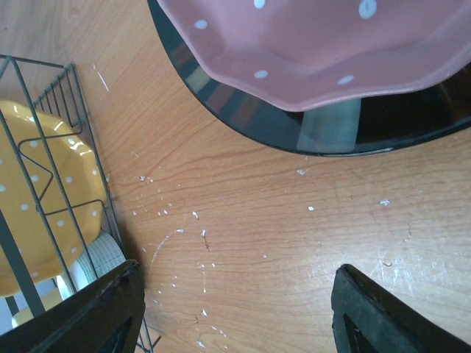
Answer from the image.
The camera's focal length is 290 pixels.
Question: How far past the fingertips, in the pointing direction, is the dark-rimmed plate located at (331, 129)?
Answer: ~0.053 m

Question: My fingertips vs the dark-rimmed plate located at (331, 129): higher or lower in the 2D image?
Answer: lower

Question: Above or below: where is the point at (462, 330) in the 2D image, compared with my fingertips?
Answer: below

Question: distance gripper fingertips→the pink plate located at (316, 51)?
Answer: ~0.094 m

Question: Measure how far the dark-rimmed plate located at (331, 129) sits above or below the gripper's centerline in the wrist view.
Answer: 0.032 m up

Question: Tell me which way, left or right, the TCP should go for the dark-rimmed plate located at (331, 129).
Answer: right

